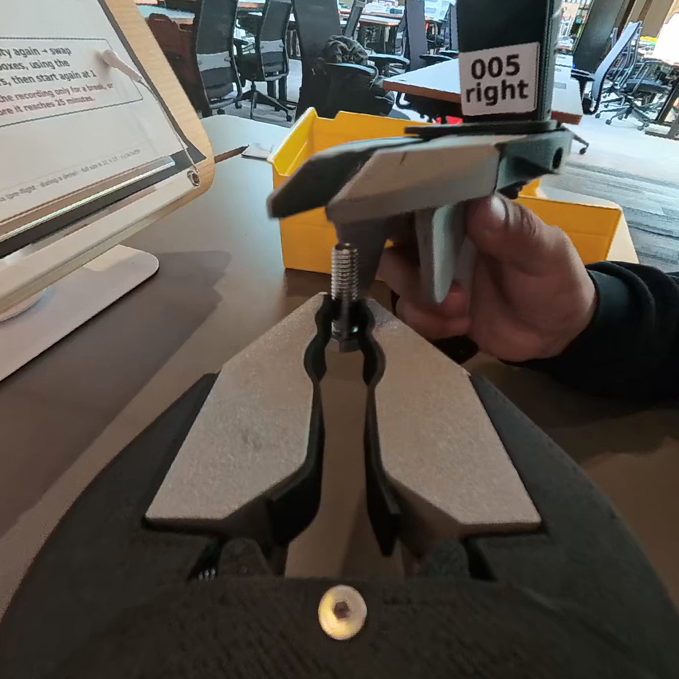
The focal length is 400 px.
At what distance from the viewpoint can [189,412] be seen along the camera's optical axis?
0.281ft

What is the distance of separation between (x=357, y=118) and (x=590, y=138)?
5000mm

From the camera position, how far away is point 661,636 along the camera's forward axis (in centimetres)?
5.1

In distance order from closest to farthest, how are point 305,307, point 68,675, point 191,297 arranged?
point 68,675 → point 305,307 → point 191,297

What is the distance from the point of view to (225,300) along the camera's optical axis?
1.115 ft

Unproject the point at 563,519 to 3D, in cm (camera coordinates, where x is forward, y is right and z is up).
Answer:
(6.4, 3.7, -2.9)

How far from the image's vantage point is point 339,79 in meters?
1.82

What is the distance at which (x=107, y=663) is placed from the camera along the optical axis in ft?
0.15

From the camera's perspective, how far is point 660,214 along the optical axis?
2.77m

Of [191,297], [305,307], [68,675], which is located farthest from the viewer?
[191,297]

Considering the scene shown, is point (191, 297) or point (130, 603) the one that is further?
point (191, 297)

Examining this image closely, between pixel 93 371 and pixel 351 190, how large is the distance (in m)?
0.24

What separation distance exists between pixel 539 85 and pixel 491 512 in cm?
20.9

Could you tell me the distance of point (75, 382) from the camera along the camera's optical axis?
259mm

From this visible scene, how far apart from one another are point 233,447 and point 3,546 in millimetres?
186

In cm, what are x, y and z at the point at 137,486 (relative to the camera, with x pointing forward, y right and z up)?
(7.0, -3.5, -2.6)

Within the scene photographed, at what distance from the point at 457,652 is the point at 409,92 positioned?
5.931ft

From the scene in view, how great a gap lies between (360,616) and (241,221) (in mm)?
454

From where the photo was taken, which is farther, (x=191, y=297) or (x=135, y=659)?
(x=191, y=297)

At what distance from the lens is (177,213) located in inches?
17.82

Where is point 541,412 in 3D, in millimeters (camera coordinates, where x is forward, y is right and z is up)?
(275, 142, -50)

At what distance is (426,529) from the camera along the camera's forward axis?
0.220 ft
